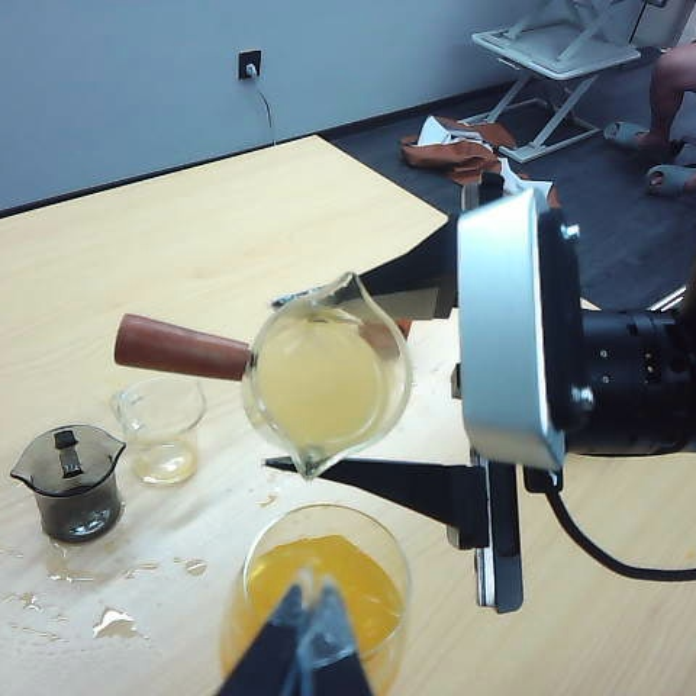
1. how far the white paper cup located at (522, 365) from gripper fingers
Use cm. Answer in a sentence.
This photo doesn't show any white paper cup.
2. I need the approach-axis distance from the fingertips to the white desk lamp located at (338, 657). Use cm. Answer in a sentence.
I don't see the white desk lamp anywhere in the frame.
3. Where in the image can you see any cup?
(326, 380)
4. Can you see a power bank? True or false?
false
